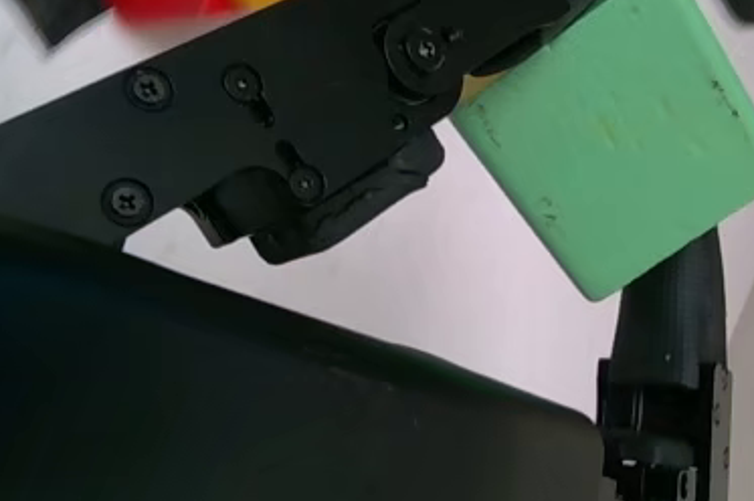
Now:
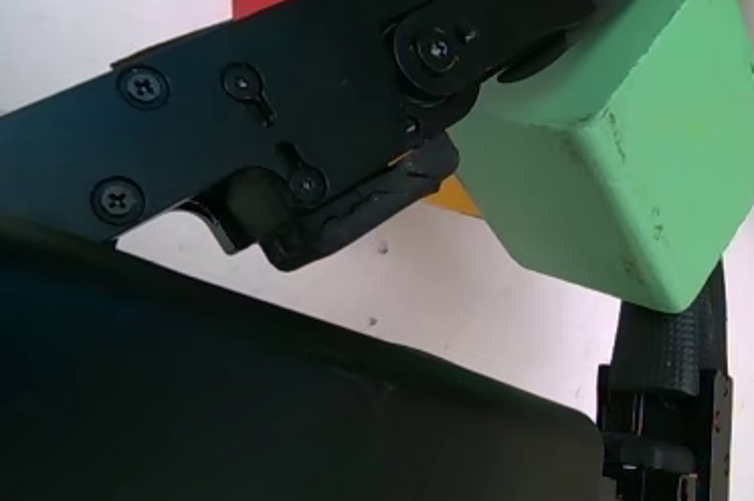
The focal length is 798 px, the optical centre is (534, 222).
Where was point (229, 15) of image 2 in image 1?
out of view
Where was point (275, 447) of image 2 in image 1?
on the gripper
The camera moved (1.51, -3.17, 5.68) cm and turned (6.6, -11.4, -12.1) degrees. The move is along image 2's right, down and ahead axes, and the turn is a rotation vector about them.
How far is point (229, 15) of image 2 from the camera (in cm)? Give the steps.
Match in image 1: out of view, so can't triangulate
Estimated depth ≈ 22.6 cm
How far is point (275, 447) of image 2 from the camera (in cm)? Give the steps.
Match in image 1: it moves with the camera, so can't triangulate
Estimated depth ≈ 6.3 cm
